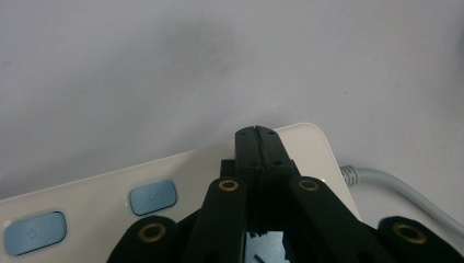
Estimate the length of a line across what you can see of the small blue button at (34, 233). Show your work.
True span ≈ 1.1 cm
Edge pixels: (31, 218), (38, 247)
Span in pixels = √((38 - 31)² + (247 - 218)²) = 30 px
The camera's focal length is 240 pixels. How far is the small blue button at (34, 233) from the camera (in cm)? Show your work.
Distance = focal length × true span / span in pixels = 240 × 1.1 / 30 = 8.8 cm
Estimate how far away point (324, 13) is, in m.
0.20
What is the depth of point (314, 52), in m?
0.18
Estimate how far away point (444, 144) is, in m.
0.18
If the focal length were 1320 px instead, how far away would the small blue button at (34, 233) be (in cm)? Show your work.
Distance = focal length × true span / span in pixels = 1320 × 1.1 / 30 = 48.4 cm
